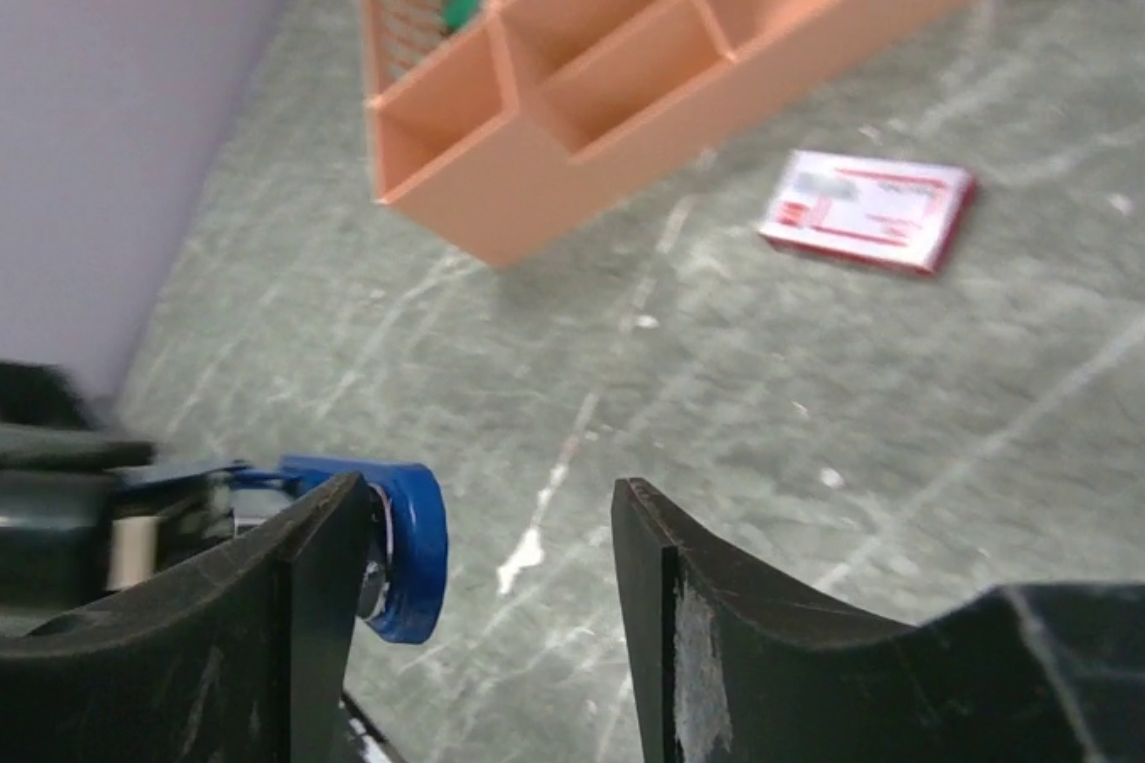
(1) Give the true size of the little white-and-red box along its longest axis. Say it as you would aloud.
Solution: seven centimetres
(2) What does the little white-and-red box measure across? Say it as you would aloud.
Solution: four centimetres
